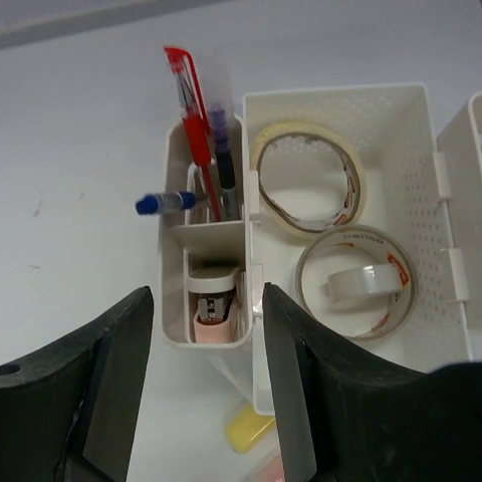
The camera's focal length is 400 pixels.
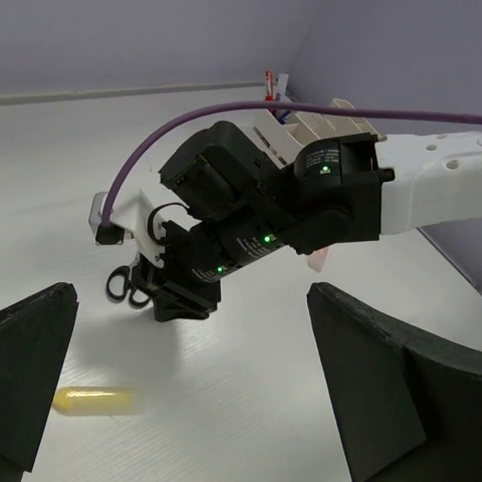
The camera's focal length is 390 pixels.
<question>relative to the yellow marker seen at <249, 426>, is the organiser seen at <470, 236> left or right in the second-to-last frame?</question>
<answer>Right</answer>
